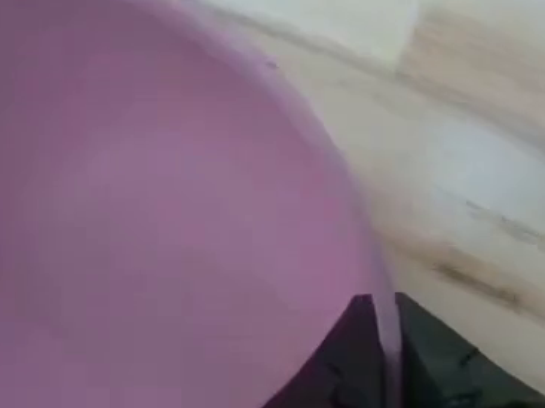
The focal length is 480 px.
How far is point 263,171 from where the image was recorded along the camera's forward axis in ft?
0.41

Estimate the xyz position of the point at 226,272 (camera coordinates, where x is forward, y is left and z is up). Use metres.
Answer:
(0.131, 0.012, -0.018)

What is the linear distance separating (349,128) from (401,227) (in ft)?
0.13

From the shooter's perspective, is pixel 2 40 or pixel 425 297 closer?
pixel 2 40

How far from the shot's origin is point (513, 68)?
0.14m

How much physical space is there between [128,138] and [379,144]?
8.0cm

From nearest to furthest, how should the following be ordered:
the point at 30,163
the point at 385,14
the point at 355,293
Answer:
the point at 355,293 < the point at 30,163 < the point at 385,14

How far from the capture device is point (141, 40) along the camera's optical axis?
12.2 cm

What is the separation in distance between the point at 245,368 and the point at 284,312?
1.9 cm

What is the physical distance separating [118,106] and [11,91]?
0.086 feet

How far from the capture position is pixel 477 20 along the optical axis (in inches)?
5.93

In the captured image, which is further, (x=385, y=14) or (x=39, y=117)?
(x=385, y=14)

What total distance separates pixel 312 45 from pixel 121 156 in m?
0.08

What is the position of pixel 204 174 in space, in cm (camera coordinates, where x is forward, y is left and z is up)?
(13.0, 1.7, 0.8)

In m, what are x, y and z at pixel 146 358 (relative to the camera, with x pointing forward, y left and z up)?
(0.137, 0.035, -0.044)

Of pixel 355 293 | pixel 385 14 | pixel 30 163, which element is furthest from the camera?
pixel 385 14

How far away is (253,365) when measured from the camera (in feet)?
0.42

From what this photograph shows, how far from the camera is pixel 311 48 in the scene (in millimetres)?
176

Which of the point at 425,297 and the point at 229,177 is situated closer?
the point at 229,177

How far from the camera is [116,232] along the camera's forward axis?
0.14 meters

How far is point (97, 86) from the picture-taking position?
5.06 inches

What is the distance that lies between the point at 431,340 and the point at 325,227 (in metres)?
0.05

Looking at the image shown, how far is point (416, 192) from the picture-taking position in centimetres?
15.5
